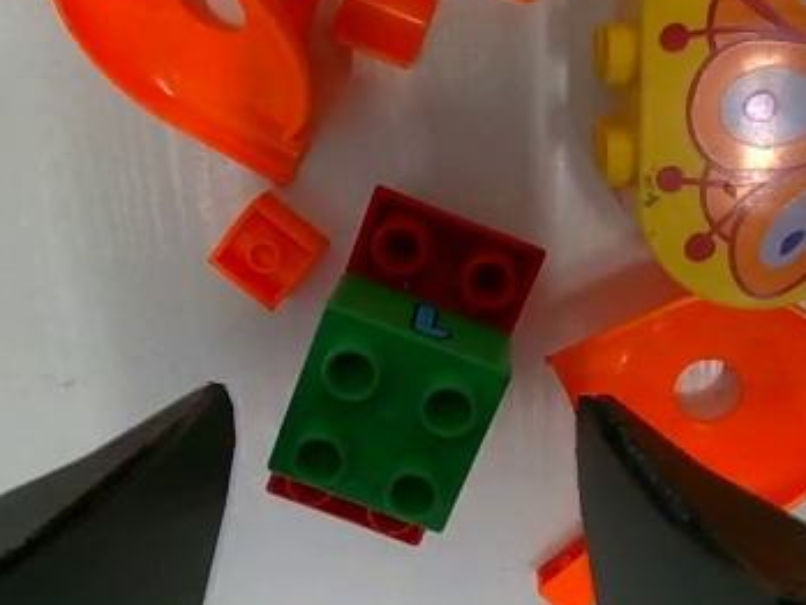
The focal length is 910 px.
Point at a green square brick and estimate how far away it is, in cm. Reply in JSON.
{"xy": [396, 405], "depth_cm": 14.4}
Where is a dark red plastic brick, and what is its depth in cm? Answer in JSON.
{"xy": [444, 259], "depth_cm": 15.6}
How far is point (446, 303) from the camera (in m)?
0.155
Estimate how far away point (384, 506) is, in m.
0.147
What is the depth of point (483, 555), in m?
0.196
